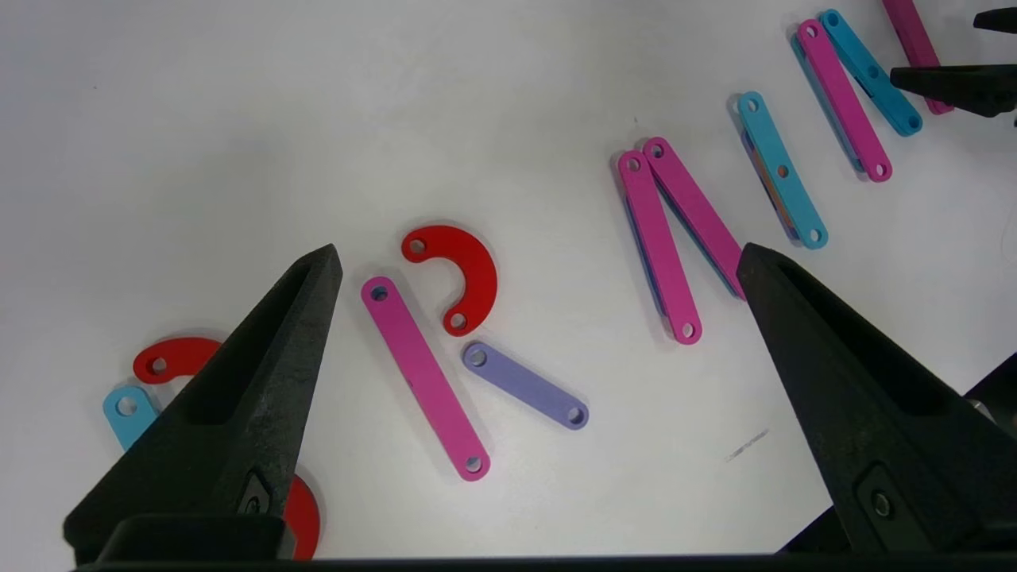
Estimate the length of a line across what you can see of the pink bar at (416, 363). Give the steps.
Real span ≈ 13.0 cm
Edges: (370, 278), (479, 477)
Span in the image = √((479 − 370)² + (477 − 278)²) = 227 px
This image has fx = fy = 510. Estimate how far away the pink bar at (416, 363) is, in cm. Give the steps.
Distance from the camera = focal length × real span ÷ span in the image = 510 × 13.0 ÷ 227 = 29.2 cm
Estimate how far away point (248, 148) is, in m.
0.290
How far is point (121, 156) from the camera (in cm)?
27.6
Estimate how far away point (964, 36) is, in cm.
41.2
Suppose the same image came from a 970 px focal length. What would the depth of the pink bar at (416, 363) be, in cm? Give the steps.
Distance from the camera = focal length × real span ÷ span in the image = 970 × 13.0 ÷ 227 = 55.6 cm
